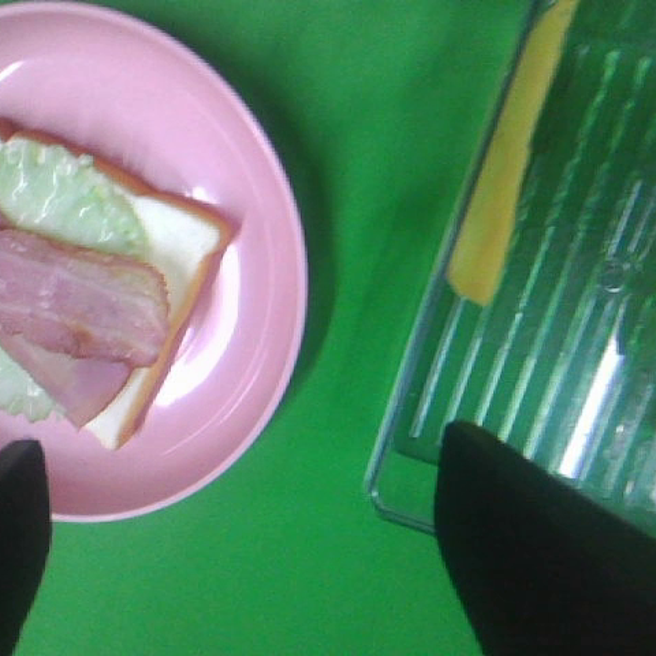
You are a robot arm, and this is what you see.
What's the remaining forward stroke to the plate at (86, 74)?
19.8 cm
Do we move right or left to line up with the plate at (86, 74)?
left
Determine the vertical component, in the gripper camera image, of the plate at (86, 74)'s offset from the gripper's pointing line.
6.0 cm up
